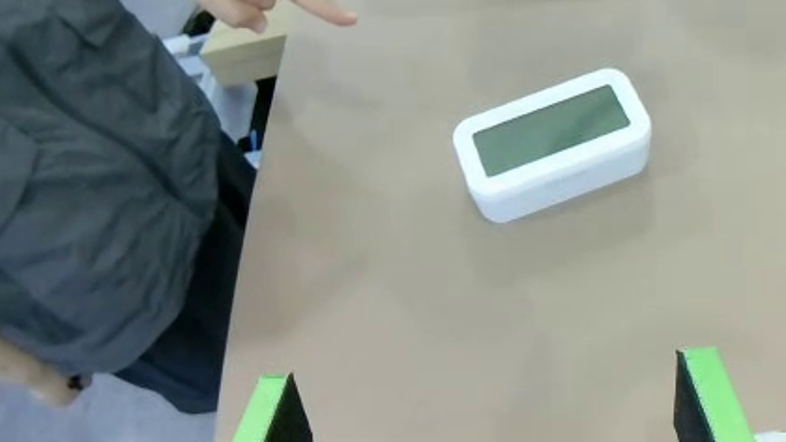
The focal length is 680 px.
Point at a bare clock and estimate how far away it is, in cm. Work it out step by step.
Pixel: (553, 139)
Endpoints: (466, 179), (644, 111)
Size in the image = sqrt((644 - 466)^2 + (179 - 111)^2) = 191 px
Physical size ≈ 13.5 cm
Distance from the camera = focal length * physical size / size in the image = 680 * 13.5 / 191 = 48.1 cm
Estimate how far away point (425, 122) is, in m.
0.56
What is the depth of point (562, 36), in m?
0.58
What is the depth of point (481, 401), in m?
0.44
